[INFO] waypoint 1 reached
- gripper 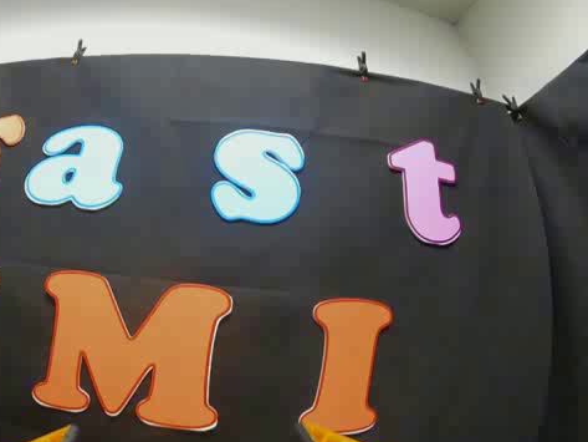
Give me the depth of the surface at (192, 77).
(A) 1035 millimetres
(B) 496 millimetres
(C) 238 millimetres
A
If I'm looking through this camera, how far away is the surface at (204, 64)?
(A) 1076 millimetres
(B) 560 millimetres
A
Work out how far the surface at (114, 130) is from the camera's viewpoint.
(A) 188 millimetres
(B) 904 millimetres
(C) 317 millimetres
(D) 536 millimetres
B
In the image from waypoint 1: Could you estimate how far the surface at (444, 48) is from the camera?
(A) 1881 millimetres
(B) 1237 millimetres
A
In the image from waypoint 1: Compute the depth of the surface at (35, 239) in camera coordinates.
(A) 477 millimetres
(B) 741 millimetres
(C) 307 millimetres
B
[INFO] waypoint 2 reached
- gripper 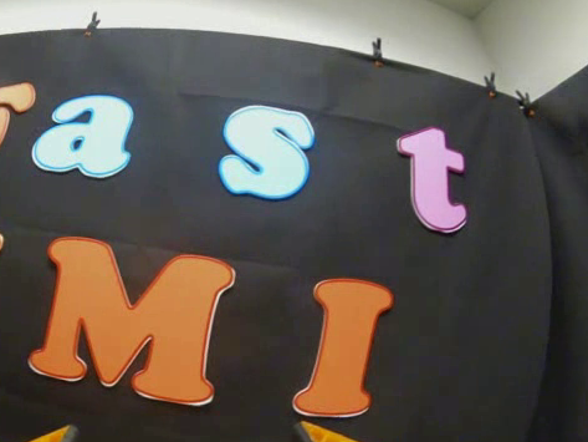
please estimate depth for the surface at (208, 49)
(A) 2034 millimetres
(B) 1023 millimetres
B
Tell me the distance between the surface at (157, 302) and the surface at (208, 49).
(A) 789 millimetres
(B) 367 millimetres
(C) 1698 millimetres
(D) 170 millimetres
A
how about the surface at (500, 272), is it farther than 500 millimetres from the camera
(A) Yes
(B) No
A
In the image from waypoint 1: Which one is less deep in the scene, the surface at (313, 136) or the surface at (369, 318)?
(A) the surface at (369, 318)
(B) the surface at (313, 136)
A
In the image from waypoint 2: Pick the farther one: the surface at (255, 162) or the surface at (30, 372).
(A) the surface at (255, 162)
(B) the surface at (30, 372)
A
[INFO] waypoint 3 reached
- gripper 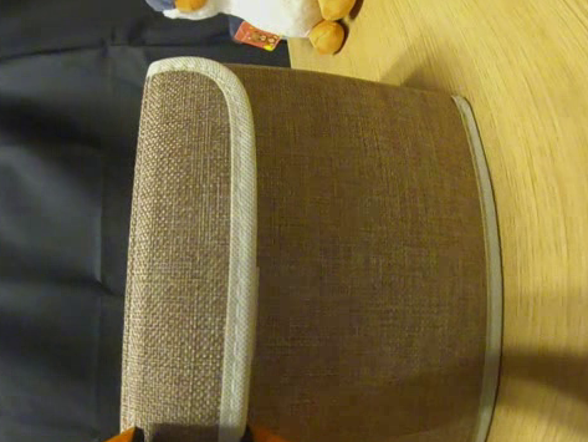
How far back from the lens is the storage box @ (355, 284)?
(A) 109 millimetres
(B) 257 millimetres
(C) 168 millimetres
C
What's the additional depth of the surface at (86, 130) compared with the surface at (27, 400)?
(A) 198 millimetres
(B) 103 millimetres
A
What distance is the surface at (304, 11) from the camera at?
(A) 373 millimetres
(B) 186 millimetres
A
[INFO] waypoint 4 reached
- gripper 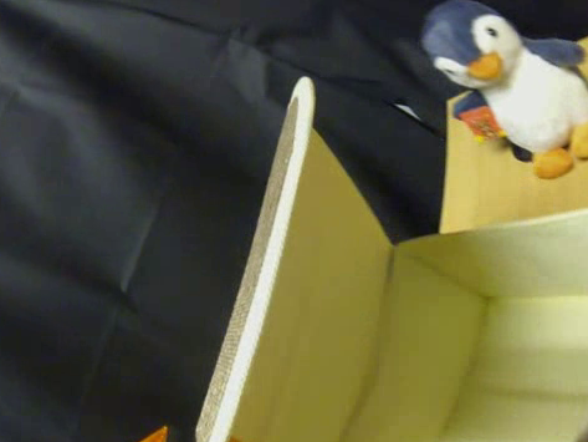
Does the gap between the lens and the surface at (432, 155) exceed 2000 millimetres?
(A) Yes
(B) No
B
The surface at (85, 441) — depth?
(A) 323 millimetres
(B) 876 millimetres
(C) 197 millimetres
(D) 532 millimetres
D
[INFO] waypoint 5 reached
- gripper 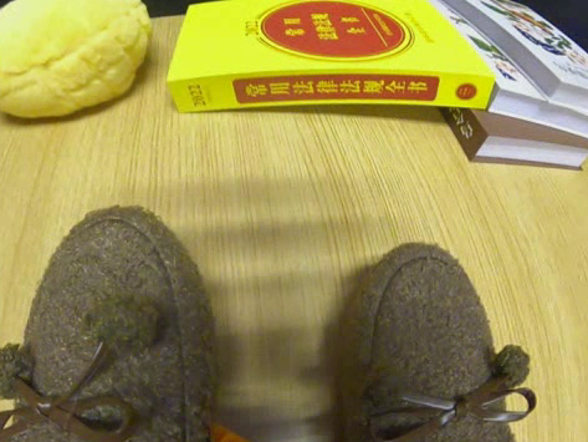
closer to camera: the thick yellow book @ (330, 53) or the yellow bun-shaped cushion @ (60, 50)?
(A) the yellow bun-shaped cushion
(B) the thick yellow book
A
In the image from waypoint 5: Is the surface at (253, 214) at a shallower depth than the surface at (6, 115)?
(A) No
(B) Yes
B
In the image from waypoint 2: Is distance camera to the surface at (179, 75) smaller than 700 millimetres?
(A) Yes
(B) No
B
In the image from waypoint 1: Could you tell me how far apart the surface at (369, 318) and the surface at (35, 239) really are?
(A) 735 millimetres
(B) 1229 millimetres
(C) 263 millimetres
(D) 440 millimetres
A
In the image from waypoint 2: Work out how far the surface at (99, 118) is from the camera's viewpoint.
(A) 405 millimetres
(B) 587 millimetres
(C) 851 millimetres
C
